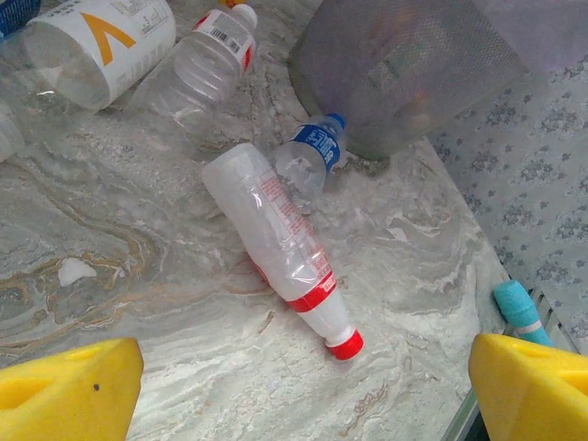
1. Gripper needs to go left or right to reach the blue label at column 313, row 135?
right
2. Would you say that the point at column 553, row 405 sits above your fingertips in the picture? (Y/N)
N
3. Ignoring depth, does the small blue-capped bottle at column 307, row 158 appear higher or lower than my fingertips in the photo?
higher
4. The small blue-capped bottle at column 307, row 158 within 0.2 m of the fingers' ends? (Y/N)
N
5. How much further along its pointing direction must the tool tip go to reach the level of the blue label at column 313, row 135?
0.290 m
